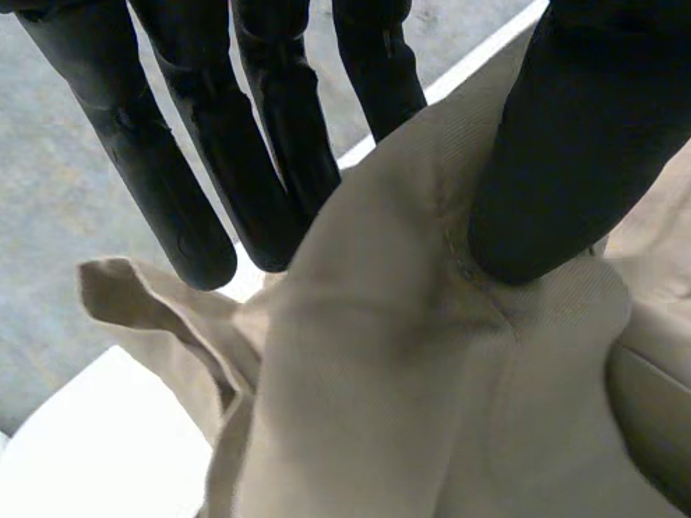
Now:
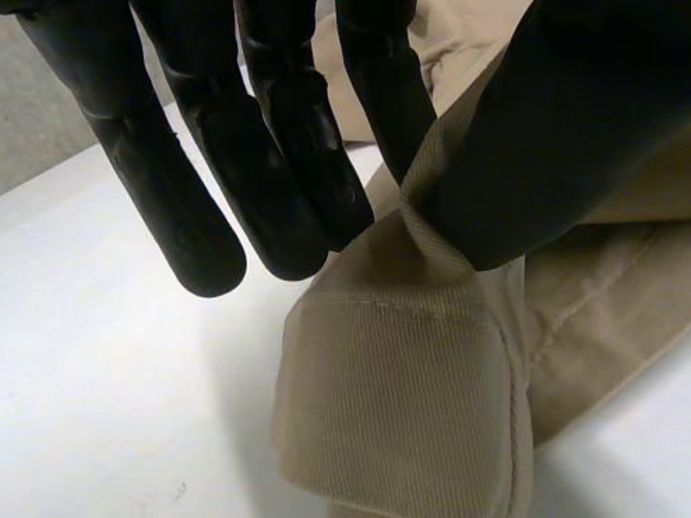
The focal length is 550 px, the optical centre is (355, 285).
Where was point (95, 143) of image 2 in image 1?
hidden
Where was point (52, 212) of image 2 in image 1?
[136, 377]
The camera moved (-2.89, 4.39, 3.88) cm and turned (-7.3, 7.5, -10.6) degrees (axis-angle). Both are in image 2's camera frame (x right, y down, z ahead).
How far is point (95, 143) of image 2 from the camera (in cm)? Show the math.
Same point in image 1: hidden, so can't triangulate
Estimated depth ≈ 64.7 cm
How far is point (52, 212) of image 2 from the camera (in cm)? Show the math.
Same point in image 1: (136, 377)
Lens distortion: small
With the camera's turn undone = (136, 377) rotated by (7.3, -7.5, 10.6) degrees = (42, 259)
Disparity in y = 259 − 212 = 47 px
Pixels from centre = 259 − 285 = -26 px
Depth = (focal length × move down − pixels from centre × move ahead) / disparity = (550 × 4.39 − (-26) × 3.88) / 47 = (2414.5 − (-100.88)) / 47 = 2515.38 / 47 = 53.5 cm
